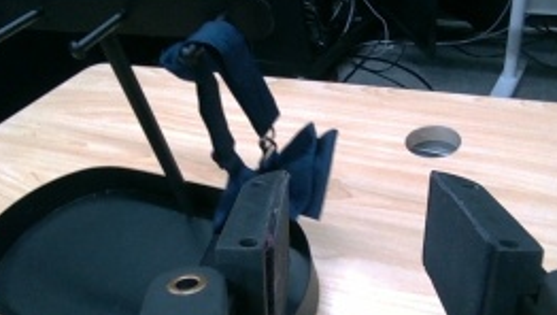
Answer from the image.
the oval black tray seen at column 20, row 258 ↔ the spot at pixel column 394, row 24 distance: 1755mm
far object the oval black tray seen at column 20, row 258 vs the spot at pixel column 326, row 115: the spot at pixel column 326, row 115
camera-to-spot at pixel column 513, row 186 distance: 345mm
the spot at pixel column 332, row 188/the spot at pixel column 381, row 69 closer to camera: the spot at pixel column 332, row 188
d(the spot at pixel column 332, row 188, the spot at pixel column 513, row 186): 145mm
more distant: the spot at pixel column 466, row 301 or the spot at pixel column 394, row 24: the spot at pixel column 394, row 24
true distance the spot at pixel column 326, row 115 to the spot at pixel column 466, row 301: 408mm
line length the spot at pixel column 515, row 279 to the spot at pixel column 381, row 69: 1831mm
